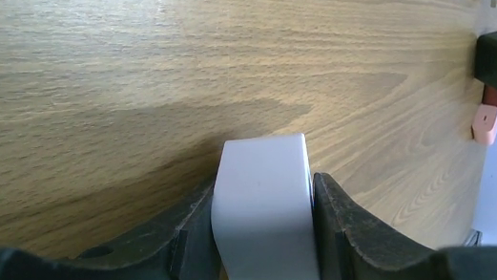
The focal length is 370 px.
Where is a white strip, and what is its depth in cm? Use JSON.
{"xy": [261, 202], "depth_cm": 11.4}
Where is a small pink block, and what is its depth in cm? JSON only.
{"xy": [485, 127], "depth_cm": 51.7}
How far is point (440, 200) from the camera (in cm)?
47.0
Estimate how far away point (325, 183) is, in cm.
12.8
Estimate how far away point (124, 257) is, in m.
0.070
